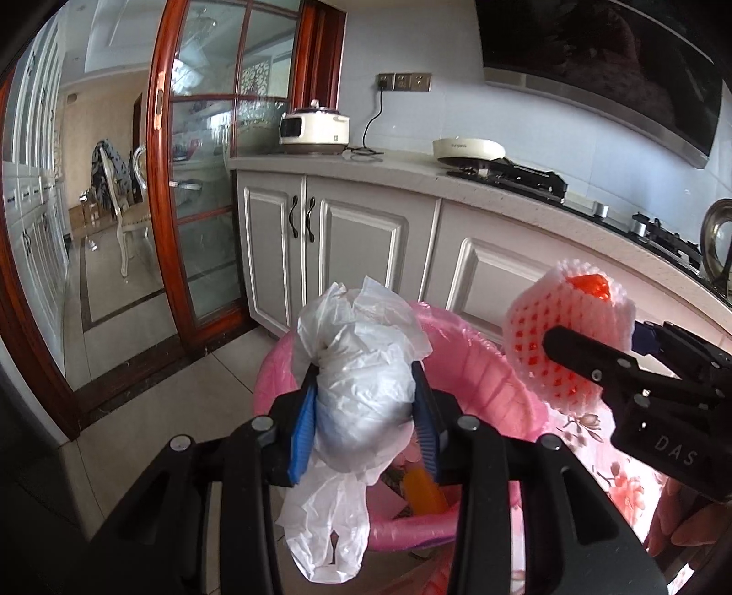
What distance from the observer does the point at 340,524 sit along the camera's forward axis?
9.8cm

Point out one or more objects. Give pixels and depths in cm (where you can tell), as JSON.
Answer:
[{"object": "glass door", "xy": [205, 197]}, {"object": "crumpled white plastic bag", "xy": [361, 389], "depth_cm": 8.9}, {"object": "white cabinets", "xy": [366, 247], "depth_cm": 67.9}, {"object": "orange scrap", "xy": [423, 497], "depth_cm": 22.4}, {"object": "pink-lined trash bin", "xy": [481, 366], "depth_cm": 27.4}, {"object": "floor", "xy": [150, 362], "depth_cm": 100.8}]

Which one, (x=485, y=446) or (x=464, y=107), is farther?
(x=464, y=107)

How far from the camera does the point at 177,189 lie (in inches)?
33.43

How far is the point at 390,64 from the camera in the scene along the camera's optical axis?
2.968 feet

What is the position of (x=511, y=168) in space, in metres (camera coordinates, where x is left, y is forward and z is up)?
(-0.360, 0.573, 0.326)

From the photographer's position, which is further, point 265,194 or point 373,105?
point 373,105

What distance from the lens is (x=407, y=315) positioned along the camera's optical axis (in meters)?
0.126

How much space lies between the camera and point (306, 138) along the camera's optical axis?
0.881 metres

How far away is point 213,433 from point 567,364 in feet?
3.331

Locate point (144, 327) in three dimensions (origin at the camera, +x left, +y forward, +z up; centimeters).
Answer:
(121.0, 119.9, -14.4)

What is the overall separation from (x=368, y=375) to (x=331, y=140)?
3.463 feet

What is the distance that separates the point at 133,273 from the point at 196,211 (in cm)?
138.0

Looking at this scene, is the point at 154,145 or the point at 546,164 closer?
the point at 154,145

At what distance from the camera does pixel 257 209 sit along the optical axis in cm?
87.3

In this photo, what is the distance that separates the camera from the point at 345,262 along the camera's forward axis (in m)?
0.740

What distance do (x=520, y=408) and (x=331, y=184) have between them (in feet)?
2.068

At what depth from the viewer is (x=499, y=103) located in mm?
762
